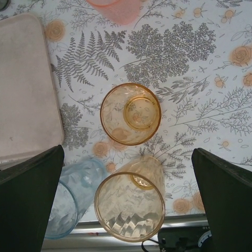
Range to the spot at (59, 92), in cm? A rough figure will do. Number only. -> 40
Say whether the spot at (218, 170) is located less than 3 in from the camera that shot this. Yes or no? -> No
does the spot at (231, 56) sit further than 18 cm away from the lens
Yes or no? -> Yes
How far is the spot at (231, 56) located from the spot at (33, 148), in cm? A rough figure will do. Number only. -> 40
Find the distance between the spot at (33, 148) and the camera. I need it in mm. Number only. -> 418
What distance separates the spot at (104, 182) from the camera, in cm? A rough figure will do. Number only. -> 24
